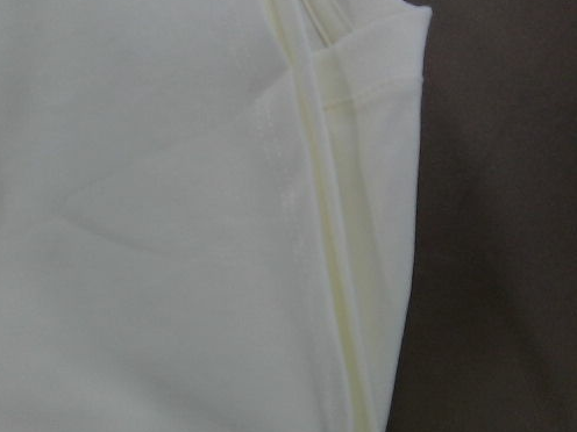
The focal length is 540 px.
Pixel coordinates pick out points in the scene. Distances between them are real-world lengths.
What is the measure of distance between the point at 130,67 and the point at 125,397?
0.131m

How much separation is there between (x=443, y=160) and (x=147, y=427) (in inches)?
6.06

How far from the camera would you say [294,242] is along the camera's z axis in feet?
0.673

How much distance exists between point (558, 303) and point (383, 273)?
6.7 centimetres

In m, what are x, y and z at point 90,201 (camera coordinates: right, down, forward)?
(-0.081, -0.006, 0.221)

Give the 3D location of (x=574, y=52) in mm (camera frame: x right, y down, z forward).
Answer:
(108, -62, 200)

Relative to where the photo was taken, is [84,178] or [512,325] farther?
[84,178]

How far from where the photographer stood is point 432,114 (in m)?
0.205

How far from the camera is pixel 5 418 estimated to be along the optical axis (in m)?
0.216

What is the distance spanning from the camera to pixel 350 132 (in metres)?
0.204

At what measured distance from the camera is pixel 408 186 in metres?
0.201

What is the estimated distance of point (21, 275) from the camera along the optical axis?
0.729 feet

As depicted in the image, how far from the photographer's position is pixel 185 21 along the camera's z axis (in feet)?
0.706

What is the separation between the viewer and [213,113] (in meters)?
0.215

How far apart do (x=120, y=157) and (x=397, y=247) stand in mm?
116

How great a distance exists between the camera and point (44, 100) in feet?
0.731

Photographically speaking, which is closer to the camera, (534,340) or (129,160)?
(534,340)

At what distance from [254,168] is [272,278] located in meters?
0.043

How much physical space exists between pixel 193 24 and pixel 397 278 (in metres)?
0.127

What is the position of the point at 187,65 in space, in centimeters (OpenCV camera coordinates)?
(-4.0, -6.0, 21.5)

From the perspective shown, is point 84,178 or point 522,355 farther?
point 84,178
